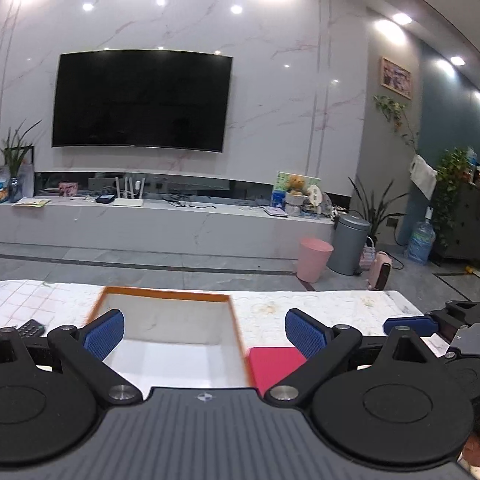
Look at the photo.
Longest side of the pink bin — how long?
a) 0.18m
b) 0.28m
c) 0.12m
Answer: b)
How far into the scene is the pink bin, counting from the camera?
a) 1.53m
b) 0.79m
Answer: a)
